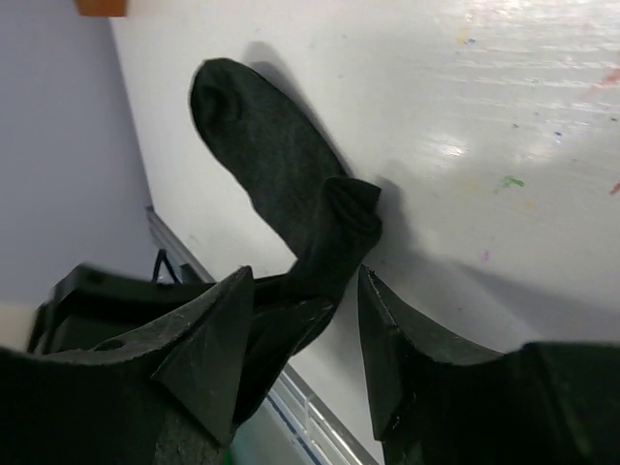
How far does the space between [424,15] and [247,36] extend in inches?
5.39

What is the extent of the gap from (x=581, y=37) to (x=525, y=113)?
2.3 cm

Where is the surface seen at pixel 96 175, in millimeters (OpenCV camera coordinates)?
(-358, -89, 611)

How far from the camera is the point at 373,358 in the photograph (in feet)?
0.343

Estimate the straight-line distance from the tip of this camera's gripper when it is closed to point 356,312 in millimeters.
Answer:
86

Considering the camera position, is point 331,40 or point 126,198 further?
point 126,198

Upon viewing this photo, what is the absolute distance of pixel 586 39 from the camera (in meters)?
0.097

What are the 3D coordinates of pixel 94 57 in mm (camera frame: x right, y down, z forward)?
(-325, -252, 548)

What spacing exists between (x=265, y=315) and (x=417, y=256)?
0.256 feet

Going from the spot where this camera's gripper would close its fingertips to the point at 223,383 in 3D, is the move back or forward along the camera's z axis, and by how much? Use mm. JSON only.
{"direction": "back", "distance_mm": 45}

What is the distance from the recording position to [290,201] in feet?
0.765

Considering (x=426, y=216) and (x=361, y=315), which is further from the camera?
(x=426, y=216)

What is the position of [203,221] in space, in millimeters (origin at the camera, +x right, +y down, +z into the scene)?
(-128, -10, 427)

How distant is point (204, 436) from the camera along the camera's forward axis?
8.8cm

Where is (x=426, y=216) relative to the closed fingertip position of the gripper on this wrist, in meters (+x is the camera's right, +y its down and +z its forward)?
(0.051, -0.024, 0.009)

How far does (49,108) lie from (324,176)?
1.762ft

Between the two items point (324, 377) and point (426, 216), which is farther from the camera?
point (324, 377)

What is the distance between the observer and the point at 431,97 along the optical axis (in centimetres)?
14.0

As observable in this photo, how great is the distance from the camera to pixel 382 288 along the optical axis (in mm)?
118

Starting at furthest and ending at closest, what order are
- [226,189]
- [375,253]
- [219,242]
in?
[219,242] > [226,189] > [375,253]

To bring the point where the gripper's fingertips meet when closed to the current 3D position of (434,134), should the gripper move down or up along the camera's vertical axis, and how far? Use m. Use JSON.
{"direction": "up", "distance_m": 0.055}

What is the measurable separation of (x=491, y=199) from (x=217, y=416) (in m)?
0.111

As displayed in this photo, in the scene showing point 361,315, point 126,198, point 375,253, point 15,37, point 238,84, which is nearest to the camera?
point 361,315

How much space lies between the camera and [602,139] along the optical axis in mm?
101

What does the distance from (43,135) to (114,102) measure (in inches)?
4.36

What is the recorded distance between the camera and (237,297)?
0.398 ft

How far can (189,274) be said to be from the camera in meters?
0.523
